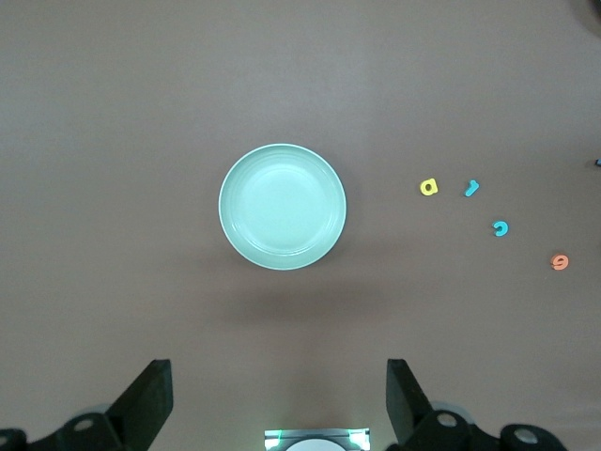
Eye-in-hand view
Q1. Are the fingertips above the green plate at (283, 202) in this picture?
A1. no

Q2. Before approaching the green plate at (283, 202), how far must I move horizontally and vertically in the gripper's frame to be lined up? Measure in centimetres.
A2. left 2.3 centimetres; up 6.8 centimetres

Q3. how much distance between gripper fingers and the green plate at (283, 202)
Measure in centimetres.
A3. ~43.4 centimetres

